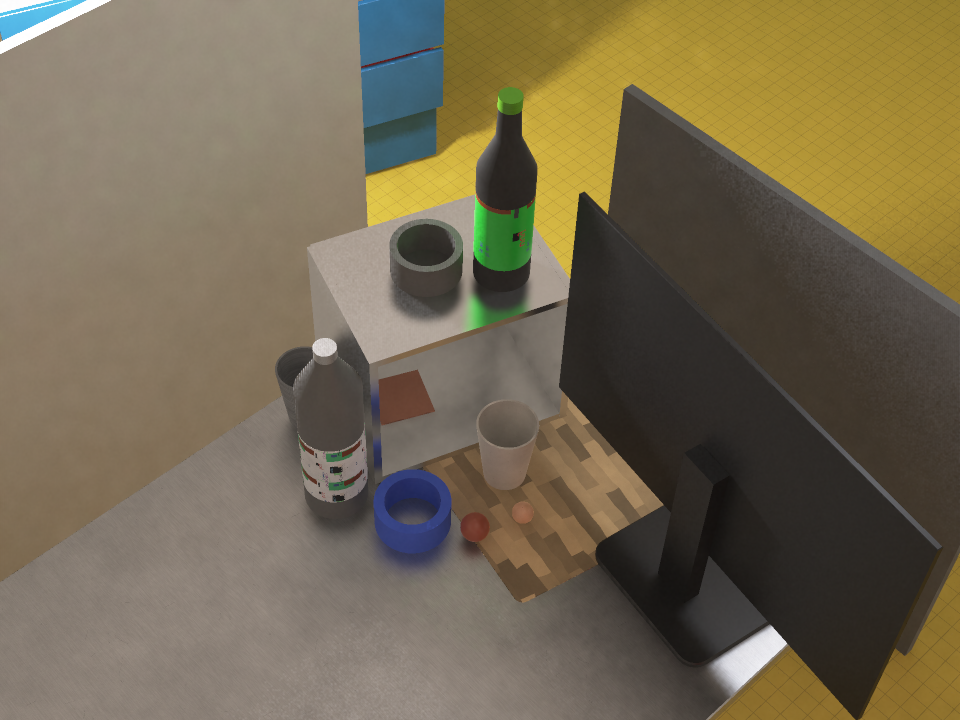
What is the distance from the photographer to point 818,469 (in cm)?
161.6

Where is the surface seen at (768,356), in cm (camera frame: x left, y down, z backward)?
(-47.2, -0.6, -247.5)

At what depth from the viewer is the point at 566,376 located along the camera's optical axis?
6.735 feet

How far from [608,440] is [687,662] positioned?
1.014 ft

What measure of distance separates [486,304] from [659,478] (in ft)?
1.040

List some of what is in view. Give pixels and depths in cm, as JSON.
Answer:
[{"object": "ball", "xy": [474, 527], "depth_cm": 201.6}, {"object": "cup", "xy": [506, 432], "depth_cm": 210.0}]

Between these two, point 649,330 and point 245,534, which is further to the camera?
point 245,534

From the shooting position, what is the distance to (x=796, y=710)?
2.563 m

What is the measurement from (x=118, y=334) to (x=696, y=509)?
3.378 ft

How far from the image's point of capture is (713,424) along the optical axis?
1767 mm

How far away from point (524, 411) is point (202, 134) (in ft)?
2.153

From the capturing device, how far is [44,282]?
220.8cm

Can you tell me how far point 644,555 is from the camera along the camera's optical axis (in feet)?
6.646

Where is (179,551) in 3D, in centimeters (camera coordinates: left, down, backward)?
(40.2, 25.6, -202.5)

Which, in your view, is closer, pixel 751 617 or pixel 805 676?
pixel 751 617

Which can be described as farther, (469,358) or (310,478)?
(469,358)

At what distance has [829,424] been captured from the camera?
2.449 metres

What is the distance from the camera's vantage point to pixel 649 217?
252.0 cm
